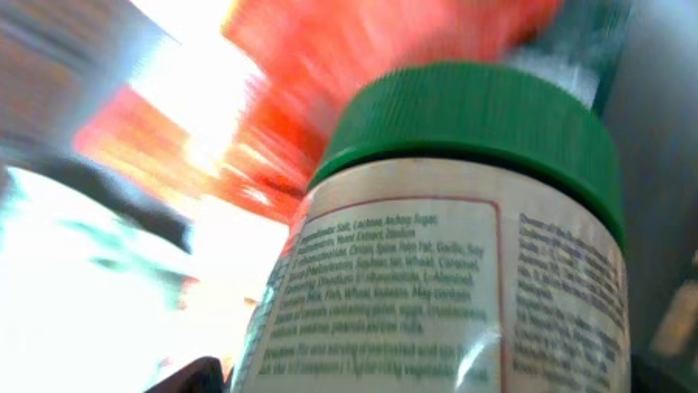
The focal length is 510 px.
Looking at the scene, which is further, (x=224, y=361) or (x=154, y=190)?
(x=154, y=190)

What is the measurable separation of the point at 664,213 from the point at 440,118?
14.9cm

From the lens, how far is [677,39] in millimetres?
188

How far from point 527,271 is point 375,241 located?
0.071ft

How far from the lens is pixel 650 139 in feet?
0.616

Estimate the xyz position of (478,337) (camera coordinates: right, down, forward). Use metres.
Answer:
(0.017, 0.018, 0.063)

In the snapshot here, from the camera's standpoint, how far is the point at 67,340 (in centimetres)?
18.1

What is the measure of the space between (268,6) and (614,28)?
135 millimetres

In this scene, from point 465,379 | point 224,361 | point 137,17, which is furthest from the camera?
point 137,17

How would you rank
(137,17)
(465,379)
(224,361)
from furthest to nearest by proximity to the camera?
(137,17) > (224,361) > (465,379)

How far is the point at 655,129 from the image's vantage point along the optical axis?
0.188 meters

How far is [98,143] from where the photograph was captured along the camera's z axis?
19.5 cm

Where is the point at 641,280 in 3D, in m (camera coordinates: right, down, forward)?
(0.113, 0.032, 0.182)

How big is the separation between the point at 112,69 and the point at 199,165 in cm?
5.2

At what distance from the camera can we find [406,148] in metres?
0.081

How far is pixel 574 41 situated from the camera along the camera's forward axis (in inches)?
7.51

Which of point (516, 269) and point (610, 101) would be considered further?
point (610, 101)

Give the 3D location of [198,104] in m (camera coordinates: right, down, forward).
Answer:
(-0.050, -0.031, 0.177)

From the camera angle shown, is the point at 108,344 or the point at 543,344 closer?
the point at 543,344

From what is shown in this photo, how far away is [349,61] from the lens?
169 millimetres

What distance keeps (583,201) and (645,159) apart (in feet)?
0.445

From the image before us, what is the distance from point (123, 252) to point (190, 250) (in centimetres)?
2.2

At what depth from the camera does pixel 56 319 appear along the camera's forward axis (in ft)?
0.600
